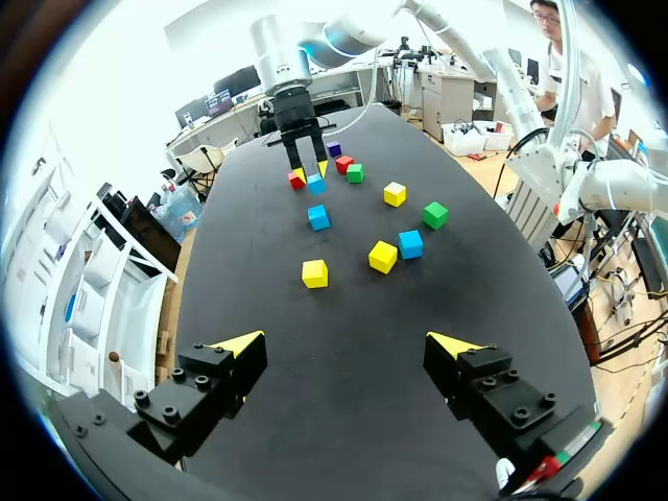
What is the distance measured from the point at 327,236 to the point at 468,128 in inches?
81.30

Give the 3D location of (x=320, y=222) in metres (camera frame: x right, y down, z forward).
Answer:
(-0.041, -0.058, 0.383)

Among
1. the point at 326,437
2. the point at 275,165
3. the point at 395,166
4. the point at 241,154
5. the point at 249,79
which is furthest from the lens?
the point at 249,79

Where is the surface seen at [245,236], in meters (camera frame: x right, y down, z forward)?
(-0.206, -0.041, 0.429)

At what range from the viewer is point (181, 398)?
4.7cm

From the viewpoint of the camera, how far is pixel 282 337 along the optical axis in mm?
289

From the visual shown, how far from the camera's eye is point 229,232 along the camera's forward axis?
1.472 feet

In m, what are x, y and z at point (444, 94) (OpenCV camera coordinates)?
(0.897, -1.451, 1.431)

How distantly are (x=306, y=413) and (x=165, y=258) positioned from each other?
191.3cm

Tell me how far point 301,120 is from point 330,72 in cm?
244.6

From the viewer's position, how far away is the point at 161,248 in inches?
54.64

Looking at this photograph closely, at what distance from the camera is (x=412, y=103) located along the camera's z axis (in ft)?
7.096

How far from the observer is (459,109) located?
1.540 meters

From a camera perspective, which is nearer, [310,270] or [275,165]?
[310,270]

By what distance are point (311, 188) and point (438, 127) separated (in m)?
1.991

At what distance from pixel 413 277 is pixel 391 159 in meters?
0.326

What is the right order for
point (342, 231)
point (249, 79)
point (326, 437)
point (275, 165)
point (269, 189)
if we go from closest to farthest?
point (326, 437) → point (342, 231) → point (269, 189) → point (275, 165) → point (249, 79)

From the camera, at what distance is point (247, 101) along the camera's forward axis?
1.890 m

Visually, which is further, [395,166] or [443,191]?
[395,166]

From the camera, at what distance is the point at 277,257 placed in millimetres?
378

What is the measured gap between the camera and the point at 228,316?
32.3 cm

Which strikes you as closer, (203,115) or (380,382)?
(380,382)

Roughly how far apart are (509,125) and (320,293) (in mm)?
2496
